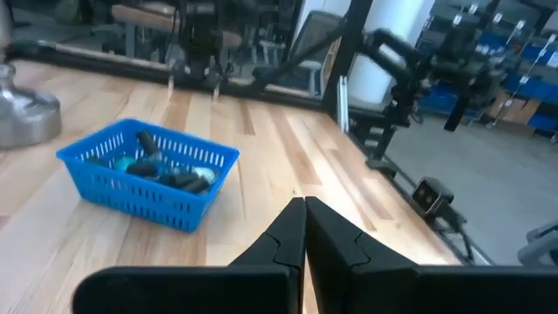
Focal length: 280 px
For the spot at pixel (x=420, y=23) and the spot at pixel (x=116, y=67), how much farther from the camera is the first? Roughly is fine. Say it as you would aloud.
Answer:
Two hundred eighty-six centimetres
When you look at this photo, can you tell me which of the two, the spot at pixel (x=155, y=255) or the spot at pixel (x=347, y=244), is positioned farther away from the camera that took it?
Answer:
The spot at pixel (x=155, y=255)
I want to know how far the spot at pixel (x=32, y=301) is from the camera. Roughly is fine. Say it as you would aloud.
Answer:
Twenty centimetres
